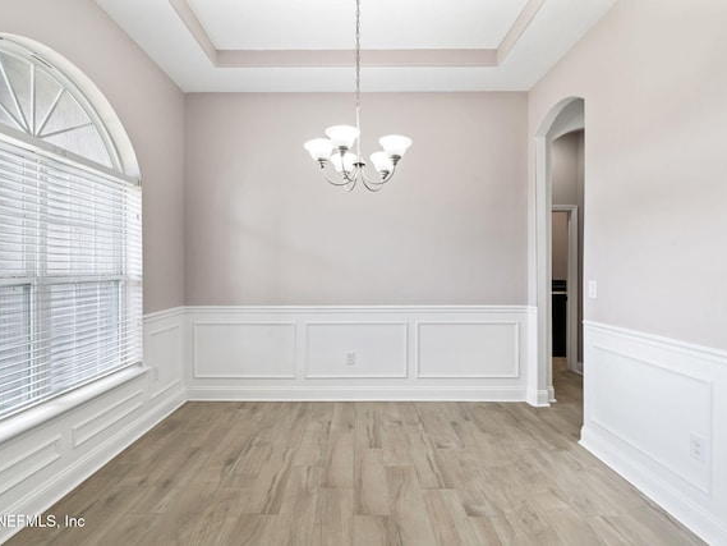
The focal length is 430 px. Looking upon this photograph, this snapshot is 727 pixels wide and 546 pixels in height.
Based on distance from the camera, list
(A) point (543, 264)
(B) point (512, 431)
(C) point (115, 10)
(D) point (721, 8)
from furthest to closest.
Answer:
(A) point (543, 264) → (B) point (512, 431) → (C) point (115, 10) → (D) point (721, 8)

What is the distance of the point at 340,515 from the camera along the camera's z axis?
2152mm

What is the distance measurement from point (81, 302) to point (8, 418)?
2.53 feet

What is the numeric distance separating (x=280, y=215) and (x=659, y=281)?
2929 mm

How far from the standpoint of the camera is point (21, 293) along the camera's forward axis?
2.13 metres

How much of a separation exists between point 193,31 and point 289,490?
3078 millimetres

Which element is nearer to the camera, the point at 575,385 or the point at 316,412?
the point at 316,412

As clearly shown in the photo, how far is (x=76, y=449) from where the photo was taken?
95.4 inches

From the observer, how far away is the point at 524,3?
291cm

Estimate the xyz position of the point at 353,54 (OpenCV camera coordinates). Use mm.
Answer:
(-86, -1770, 3450)

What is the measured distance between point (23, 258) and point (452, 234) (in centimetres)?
319

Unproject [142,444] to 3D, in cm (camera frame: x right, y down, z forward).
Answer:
(-156, 121, 297)

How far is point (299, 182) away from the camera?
12.9 feet

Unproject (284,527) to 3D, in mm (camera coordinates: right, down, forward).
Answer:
(-385, 1232, 2055)

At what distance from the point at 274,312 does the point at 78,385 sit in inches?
68.6

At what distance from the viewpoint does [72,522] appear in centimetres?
206

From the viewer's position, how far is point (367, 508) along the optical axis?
2.22 m

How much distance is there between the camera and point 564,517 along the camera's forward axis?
7.13 ft

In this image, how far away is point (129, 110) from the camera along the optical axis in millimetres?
2967

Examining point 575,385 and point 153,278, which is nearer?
point 153,278

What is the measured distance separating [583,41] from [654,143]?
115 centimetres

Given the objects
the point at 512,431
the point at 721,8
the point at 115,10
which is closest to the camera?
the point at 721,8
